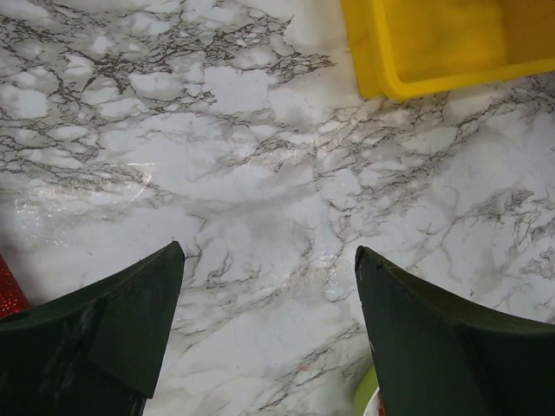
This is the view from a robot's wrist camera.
Operator: what depth is the surface at (466, 120) at
(A) 81 centimetres (B) 172 centimetres (C) 365 centimetres (D) 38 centimetres
Robot: D
Operator: what depth is the surface at (520, 322) at
(A) 7 centimetres (B) 16 centimetres (C) 10 centimetres (D) 24 centimetres
Robot: A
Operator: what depth is the surface at (140, 299) at
(A) 42 centimetres (B) 11 centimetres (C) 21 centimetres
Robot: B
Operator: what depth is the surface at (87, 67) at
(A) 26 centimetres (B) 57 centimetres (C) 125 centimetres
Robot: A
Operator: what depth is the surface at (205, 220) at
(A) 20 centimetres (B) 44 centimetres (C) 29 centimetres (D) 13 centimetres
Robot: C
Operator: what depth is the surface at (409, 318) at
(A) 12 centimetres (B) 9 centimetres
Robot: B
Operator: Distance of the surface at (275, 81) from the lens?
(A) 67 centimetres (B) 14 centimetres (C) 31 centimetres (D) 7 centimetres
Robot: C
Operator: So how far is the surface at (409, 318) from the surface at (275, 81)?
(A) 14 centimetres (B) 27 centimetres
Robot: B
